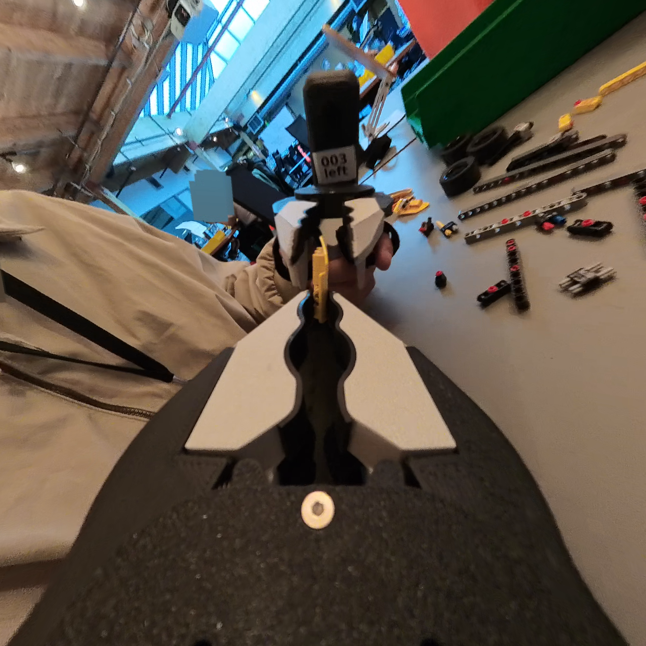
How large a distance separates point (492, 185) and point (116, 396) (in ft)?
1.453

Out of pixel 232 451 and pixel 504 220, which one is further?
pixel 504 220

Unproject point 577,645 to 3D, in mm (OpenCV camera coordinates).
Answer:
(34, 43, 36)

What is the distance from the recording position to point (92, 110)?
4.105 metres

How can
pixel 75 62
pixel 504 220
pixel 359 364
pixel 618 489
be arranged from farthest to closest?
pixel 75 62
pixel 504 220
pixel 618 489
pixel 359 364

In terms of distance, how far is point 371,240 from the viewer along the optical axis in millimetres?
159

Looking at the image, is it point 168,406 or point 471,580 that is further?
point 168,406

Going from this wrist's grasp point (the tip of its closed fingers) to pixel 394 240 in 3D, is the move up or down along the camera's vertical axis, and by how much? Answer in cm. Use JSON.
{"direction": "up", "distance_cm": 6.9}

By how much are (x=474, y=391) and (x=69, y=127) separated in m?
6.086

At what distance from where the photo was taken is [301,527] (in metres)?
0.047

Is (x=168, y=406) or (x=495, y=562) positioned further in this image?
(x=168, y=406)

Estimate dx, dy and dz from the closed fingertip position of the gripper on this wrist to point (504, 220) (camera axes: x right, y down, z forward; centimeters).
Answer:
(16.2, -7.5, 8.8)

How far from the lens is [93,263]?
28.7 centimetres

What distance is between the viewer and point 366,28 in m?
3.366

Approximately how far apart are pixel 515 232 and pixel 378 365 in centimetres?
23.0

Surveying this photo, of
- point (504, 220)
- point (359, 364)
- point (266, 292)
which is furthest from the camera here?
point (266, 292)

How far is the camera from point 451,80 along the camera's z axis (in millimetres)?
367

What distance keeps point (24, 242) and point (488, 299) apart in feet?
1.388

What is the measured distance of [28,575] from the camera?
6.43 inches

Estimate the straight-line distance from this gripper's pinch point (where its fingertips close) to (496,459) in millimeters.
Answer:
110

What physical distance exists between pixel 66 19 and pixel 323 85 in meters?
5.203

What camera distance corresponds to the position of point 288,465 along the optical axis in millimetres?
206

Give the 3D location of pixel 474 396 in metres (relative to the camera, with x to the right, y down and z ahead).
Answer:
(0.095, 0.046, 0.170)

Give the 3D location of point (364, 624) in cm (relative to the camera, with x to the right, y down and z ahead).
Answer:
(0.6, 4.2, 3.8)

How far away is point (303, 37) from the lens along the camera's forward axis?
16.036ft

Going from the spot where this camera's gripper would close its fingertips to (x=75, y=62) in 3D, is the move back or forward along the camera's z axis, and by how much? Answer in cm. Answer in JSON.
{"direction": "forward", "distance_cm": 327.2}

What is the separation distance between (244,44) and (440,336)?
23.220 feet
